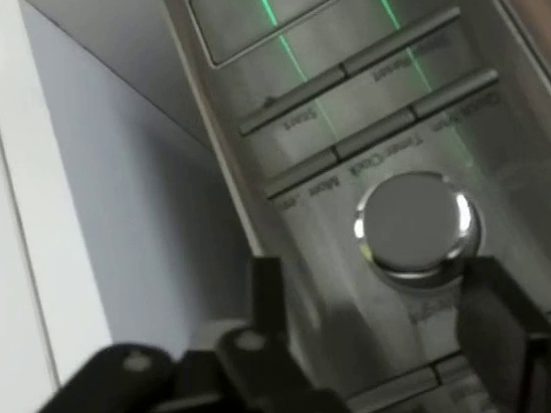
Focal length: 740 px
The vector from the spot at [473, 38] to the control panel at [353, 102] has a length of 0.036 m.
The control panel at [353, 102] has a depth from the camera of 0.209 m.
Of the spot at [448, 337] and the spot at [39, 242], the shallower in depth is the spot at [448, 337].
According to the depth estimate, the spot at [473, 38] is 0.202 m from the camera.
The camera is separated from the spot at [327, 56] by 0.217 m.
